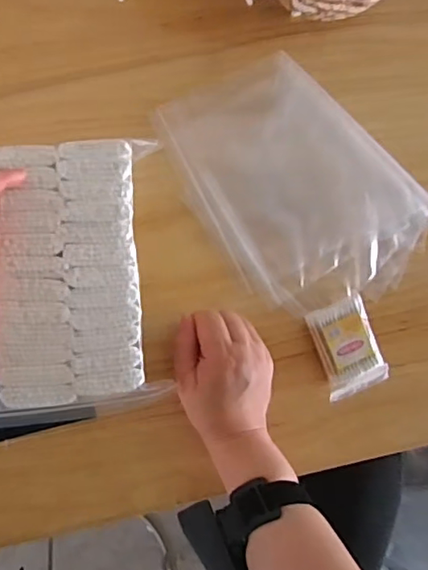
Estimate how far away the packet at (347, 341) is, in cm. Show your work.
Endpoints: (328, 306), (361, 390)
True size ≈ 8.8 cm
Size in pixels = √((361 − 328)² + (390 − 306)²) = 90 px
Focal length ≈ 550 px
Distance from the camera = focal length × true size ÷ size in pixels = 550 × 8.8 ÷ 90 = 53.8 cm
